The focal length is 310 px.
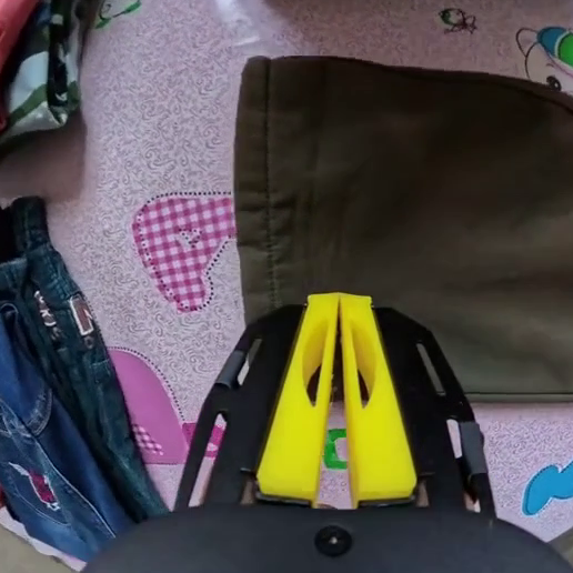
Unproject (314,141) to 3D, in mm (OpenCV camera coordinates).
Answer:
(17, -97, 196)

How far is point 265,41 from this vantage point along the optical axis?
190mm

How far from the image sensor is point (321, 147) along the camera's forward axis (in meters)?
0.197

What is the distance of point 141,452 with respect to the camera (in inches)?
11.84

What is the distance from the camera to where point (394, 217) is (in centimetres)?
19.7

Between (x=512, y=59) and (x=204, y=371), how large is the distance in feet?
1.155

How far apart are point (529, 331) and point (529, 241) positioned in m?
0.069

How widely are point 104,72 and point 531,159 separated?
0.356 metres

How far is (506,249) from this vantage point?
18.1 centimetres

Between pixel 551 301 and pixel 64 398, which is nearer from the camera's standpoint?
pixel 551 301

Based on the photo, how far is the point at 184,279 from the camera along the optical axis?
0.800ft

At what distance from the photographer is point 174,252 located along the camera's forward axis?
0.791ft

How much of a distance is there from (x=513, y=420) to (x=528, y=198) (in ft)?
0.619

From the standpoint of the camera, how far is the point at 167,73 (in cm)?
21.2

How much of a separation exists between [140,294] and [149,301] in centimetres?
1.0

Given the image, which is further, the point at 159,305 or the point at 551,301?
the point at 159,305

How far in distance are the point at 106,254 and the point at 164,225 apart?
0.069 metres

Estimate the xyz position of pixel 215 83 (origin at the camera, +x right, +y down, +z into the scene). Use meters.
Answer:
(-0.056, -0.150, 0.204)

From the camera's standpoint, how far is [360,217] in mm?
202

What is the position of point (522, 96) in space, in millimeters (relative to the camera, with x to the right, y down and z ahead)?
(162, -141, 158)
